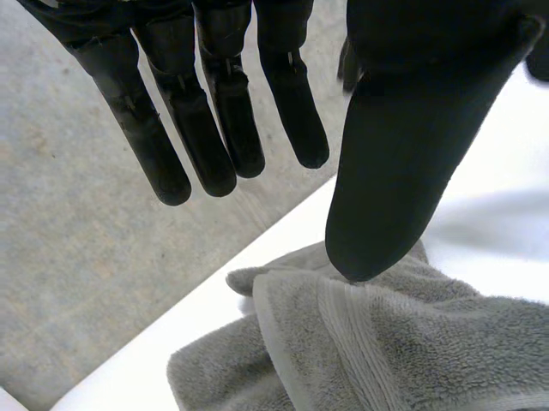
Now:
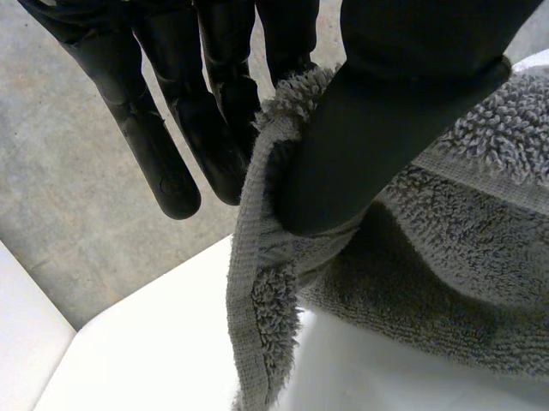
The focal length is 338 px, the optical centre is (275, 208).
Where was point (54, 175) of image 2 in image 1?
[2, 269]
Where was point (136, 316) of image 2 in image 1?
[98, 397]
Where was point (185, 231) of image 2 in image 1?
[141, 300]
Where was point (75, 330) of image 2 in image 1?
out of view
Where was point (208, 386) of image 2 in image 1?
out of view
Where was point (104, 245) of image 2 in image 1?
[61, 327]
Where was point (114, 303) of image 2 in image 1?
[78, 382]
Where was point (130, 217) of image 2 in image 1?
[85, 296]
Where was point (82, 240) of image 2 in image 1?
[38, 327]
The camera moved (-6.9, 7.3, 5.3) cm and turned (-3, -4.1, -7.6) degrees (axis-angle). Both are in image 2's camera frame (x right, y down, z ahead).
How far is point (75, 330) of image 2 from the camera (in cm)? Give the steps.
Match in image 1: out of view, so can't triangulate
Estimated depth ≈ 61.6 cm
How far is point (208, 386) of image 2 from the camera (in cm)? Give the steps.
Match in image 1: out of view, so can't triangulate
Estimated depth ≈ 31.1 cm
